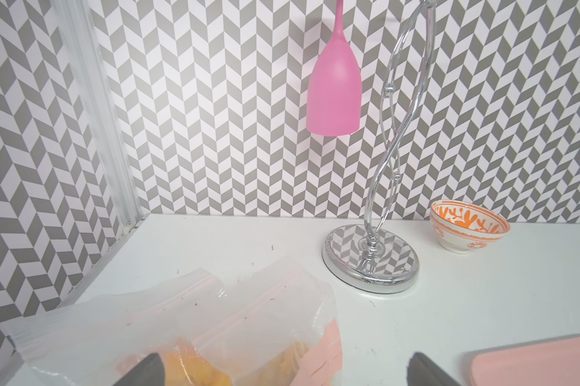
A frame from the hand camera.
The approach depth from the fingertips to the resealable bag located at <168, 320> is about 14 centimeters.
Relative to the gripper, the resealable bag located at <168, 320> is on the left.
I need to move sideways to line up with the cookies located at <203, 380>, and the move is 6 centimeters left.
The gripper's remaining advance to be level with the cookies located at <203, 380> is 6 centimeters.
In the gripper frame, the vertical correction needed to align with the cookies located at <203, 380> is 11 centimeters down.
